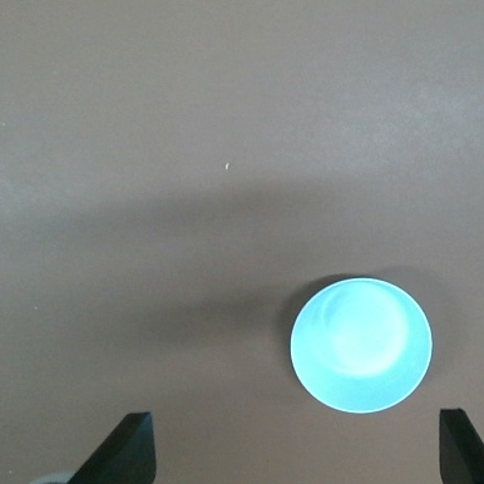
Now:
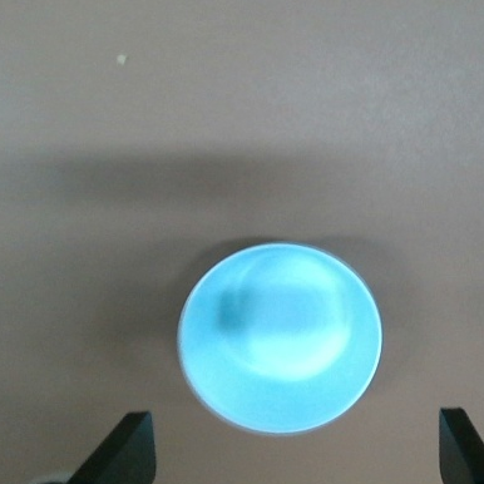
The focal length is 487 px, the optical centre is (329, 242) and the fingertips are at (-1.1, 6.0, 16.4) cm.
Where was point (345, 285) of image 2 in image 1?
[402, 305]
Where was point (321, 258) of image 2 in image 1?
[383, 286]
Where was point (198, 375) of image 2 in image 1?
[304, 376]
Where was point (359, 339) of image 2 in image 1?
[415, 345]
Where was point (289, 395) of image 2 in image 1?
[367, 385]
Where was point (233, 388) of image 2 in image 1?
[328, 383]
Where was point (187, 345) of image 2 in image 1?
[295, 356]
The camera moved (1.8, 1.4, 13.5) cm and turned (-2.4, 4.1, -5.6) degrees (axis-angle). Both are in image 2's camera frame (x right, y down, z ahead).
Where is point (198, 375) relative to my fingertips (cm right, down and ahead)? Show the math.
In image 1: (304, 376)
Lens distortion: small
With the camera's turn undone = (304, 376) rotated by (2.4, -4.1, 5.6) degrees = (257, 350)
Parallax in x = 257 - 198 = 59 px
Pixels from centre = 257 - 329 = -72 px
Depth = (focal length * move right - pixels from centre * move ahead) / parallax = (487 * 1.8 - (-72) * 13.5) / 59 = (876.6 - (-972)) / 59 = 1848.6 / 59 = 31.3 cm
Right of the camera = (x - centre x) * depth / focal length = (198 - 329) * 31.3 / 487 = -8.4 cm
Down from the camera = (y - centre y) * depth / focal length = (375 - 242) * 31.3 / 487 = 8.5 cm
From the fingertips = (right, down, depth) - fingertips = (-8.4, 8.5, 31.3) - (-1.1, 6.0, 16.4) = (-7.3, 2.5, 14.9) cm
If I closed now, would that point be between the fingertips? no
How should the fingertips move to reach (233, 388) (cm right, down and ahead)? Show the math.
In image 1: (328, 383)
Lens distortion: small
With the camera's turn undone = (328, 383) rotated by (2.4, -4.1, 5.6) degrees = (281, 359)
Parallax in x = 281 - 233 = 48 px
Pixels from centre = 281 - 329 = -48 px
Depth = (focal length * move right - pixels from centre * move ahead) / parallax = (487 * 1.8 - (-48) * 13.5) / 48 = (876.6 - (-648)) / 48 = 1524.6 / 48 = 31.8 cm
Right of the camera = (x - centre x) * depth / focal length = (233 - 329) * 31.8 / 487 = -6.3 cm
Down from the camera = (y - centre y) * depth / focal length = (388 - 242) * 31.8 / 487 = 9.5 cm
From the fingertips = (right, down, depth) - fingertips = (-6.3, 9.5, 31.8) - (-1.1, 6.0, 16.4) = (-5.2, 3.5, 15.4) cm
If I closed now, would that point be between the fingertips? no
